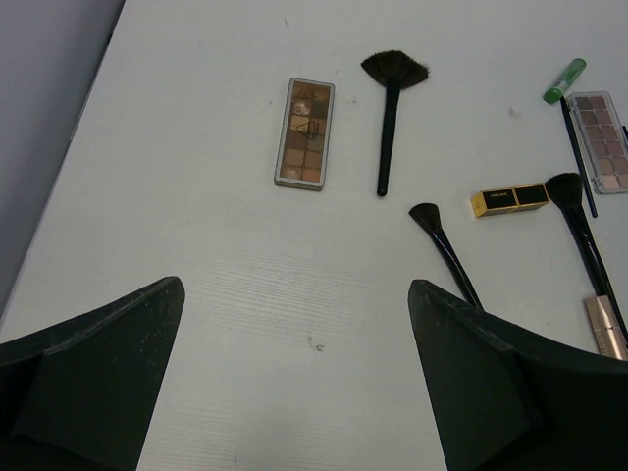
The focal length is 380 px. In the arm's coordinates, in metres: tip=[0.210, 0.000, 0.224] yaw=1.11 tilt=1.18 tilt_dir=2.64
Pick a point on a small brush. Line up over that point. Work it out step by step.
Small brush: pixel (391, 69)
Where the gripper would land: (282, 328)
Error right in the image ~ 0.118 m
Error up in the image ~ 0.293 m
Image right, in the arm's axes = (cos(yaw), sin(yaw)) = (cos(1.11), sin(1.11)) = (0.445, 0.896)
Image up, in the arm's axes = (-sin(yaw), cos(yaw)) = (-0.896, 0.445)
Move = error right * image right + error up * image up = 0.118 * (0.445, 0.896) + 0.293 * (-0.896, 0.445) = (-0.210, 0.236) m
Target = tip + move = (0.210, 0.000) + (-0.210, 0.236) = (0.000, 0.236) m
Distance to move = sqrt((-0.210)**2 + 0.236**2) = 0.316 m
Lined up before moving (within 0.02 m)? 0.316 >= 0.02, so no
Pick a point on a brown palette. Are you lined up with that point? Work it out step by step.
Brown palette: pixel (301, 161)
Where the gripper would land: (282, 328)
Error right in the image ~ 0.016 m
Error up in the image ~ 0.171 m
Image right, in the arm's axes = (cos(yaw), sin(yaw)) = (cos(1.11), sin(1.11)) = (0.445, 0.896)
Image up, in the arm's axes = (-sin(yaw), cos(yaw)) = (-0.896, 0.445)
Move = error right * image right + error up * image up = 0.016 * (0.445, 0.896) + 0.171 * (-0.896, 0.445) = (-0.146, 0.090) m
Target = tip + move = (0.210, 0.000) + (-0.146, 0.090) = (0.064, 0.090) m
Distance to move = sqrt((-0.146)**2 + 0.090**2) = 0.172 m
Lined up (within 0.02 m)? 0.172 >= 0.02, so no
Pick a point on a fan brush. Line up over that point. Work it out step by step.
Fan brush: pixel (563, 186)
Where the gripper would land: (282, 328)
Error right in the image ~ 0.300 m
Error up in the image ~ 0.151 m
Image right, in the arm's axes = (cos(yaw), sin(yaw)) = (cos(1.11), sin(1.11)) = (0.445, 0.896)
Image up, in the arm's axes = (-sin(yaw), cos(yaw)) = (-0.896, 0.445)
Move = error right * image right + error up * image up = 0.300 * (0.445, 0.896) + 0.151 * (-0.896, 0.445) = (-0.002, 0.336) m
Target = tip + move = (0.210, 0.000) + (-0.002, 0.336) = (0.208, 0.336) m
Distance to move = sqrt((-0.002)**2 + 0.336**2) = 0.336 m
Lined up before moving (within 0.02 m)? 0.336 >= 0.02, so no
